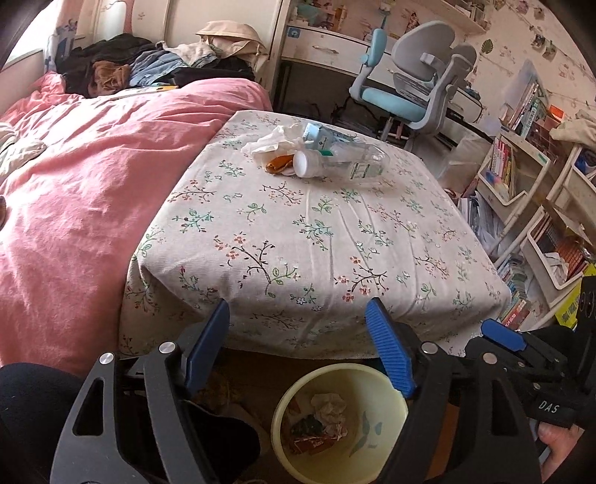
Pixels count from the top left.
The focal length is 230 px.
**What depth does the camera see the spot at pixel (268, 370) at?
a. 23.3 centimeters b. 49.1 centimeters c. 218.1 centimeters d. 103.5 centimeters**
b

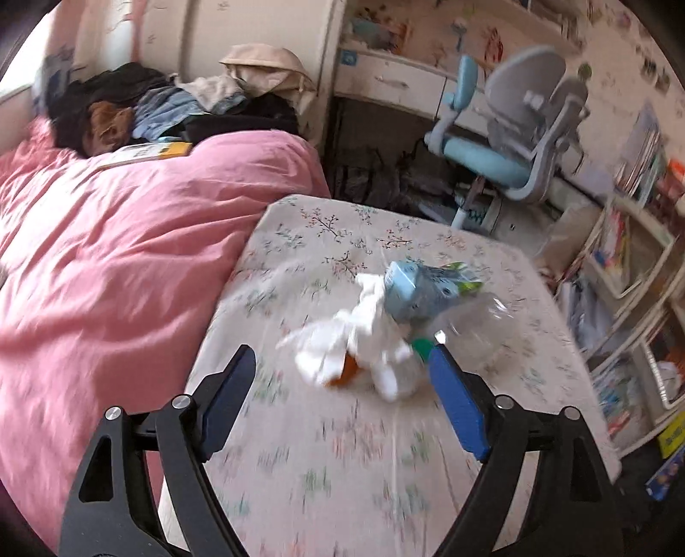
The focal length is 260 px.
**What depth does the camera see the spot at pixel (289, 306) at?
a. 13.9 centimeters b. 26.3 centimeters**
b

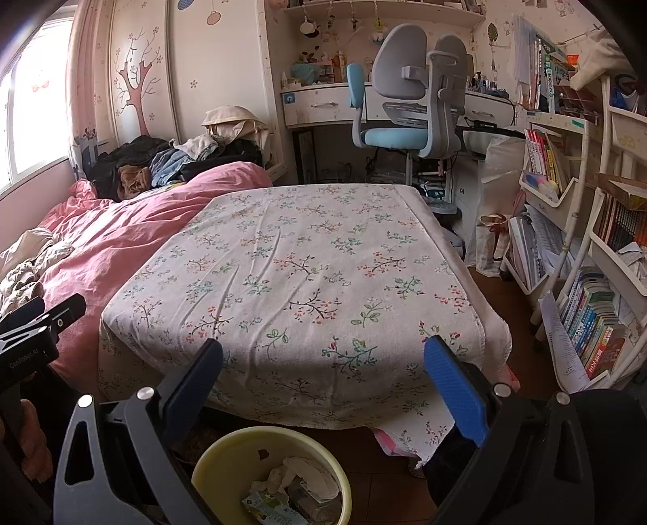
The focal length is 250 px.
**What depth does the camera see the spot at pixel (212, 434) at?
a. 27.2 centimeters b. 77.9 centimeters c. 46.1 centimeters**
c

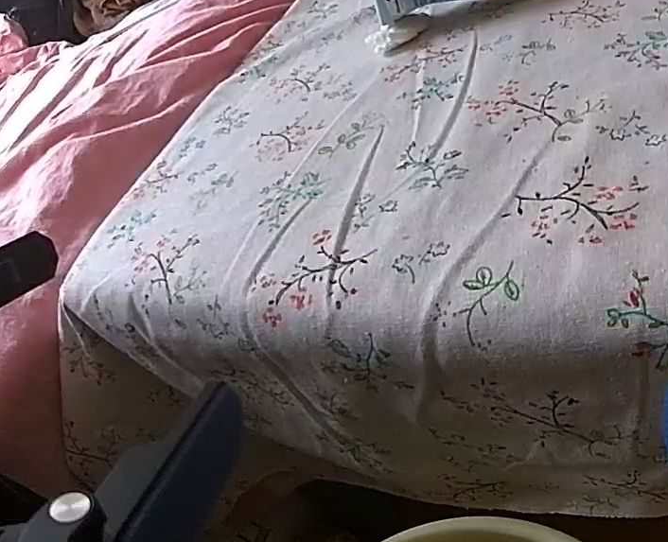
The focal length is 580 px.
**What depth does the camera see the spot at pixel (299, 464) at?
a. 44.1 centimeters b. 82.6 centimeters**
a

